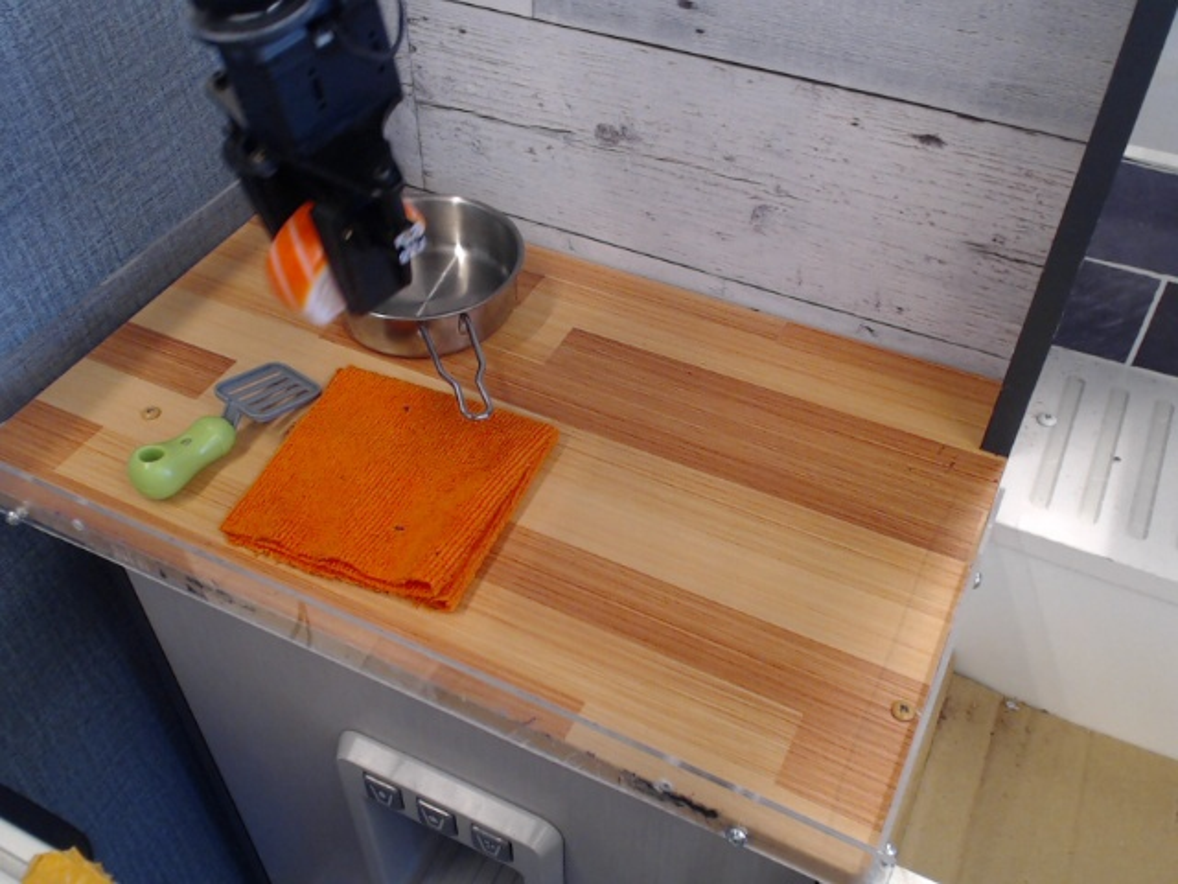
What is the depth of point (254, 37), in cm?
32.6
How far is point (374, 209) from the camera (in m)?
0.370
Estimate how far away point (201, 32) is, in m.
0.329
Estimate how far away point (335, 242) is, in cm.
37.1
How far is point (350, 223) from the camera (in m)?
0.366
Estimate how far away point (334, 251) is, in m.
0.378
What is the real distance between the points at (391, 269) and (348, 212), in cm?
4.2
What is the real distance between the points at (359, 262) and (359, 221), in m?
0.015
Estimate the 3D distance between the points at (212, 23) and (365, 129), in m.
0.057
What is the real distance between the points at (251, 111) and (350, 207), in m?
0.044
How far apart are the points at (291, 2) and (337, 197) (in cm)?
6.3
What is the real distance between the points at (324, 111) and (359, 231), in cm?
3.9
